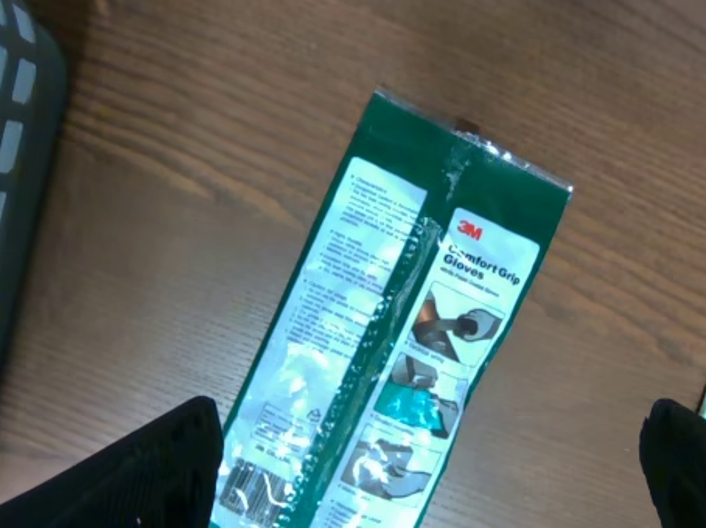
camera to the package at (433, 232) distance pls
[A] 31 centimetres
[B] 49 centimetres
[A] 31 centimetres
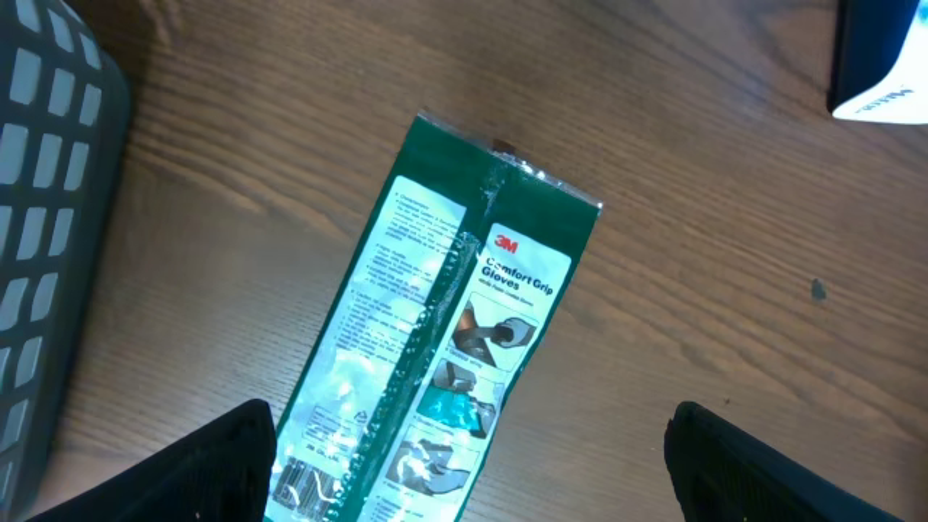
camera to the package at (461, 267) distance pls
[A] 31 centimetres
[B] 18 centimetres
[A] 31 centimetres
